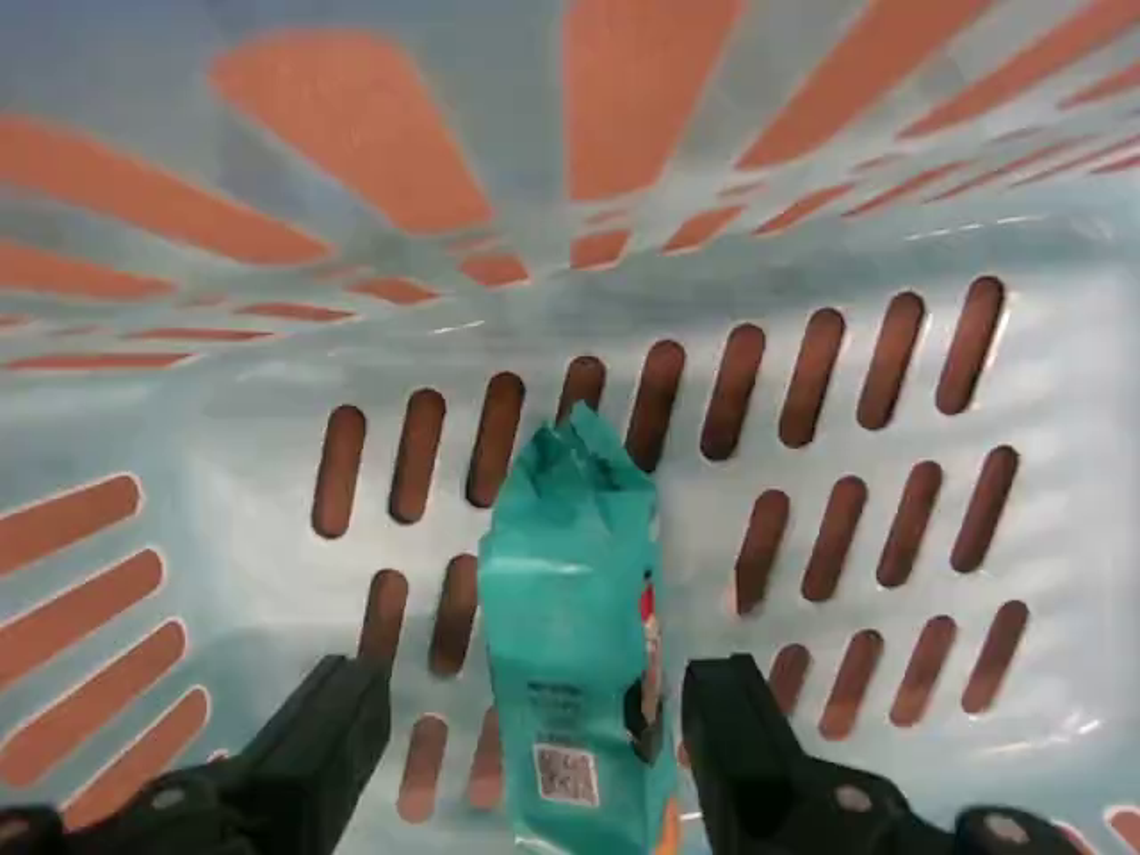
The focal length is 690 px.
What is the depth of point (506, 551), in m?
0.15
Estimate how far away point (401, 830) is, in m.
0.22
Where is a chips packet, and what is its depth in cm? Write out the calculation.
Position in the image: (574, 658)
Edges: (485, 637), (655, 624)
Size in pixels = √((655 - 485)² + (637 - 624)²) = 170 px
Actual size ≈ 4.0 cm
Depth = focal length · actual size / size in pixels = 690 · 4.0 / 170 = 16.2 cm
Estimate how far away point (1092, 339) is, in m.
0.18
